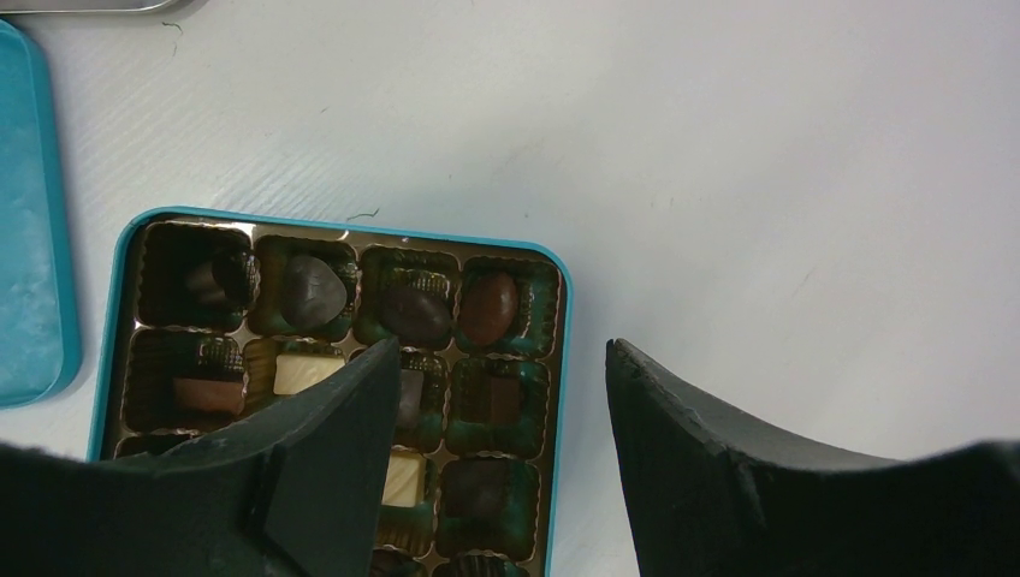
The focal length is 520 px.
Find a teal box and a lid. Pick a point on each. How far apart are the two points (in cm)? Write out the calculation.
Teal box: at (200, 329), depth ≈ 21.2 cm
Lid: at (40, 348), depth ≈ 24.7 cm
Offset in the image plane ≈ 9.8 cm
Depth offset = 24.7 - 21.2 = 3.5 cm
Total distance = √(offset in the image plane² + depth offset²) = √(9.8² + 3.5²) = 10.4 cm
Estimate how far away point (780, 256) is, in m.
0.285
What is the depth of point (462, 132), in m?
0.272
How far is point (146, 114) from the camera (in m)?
0.258
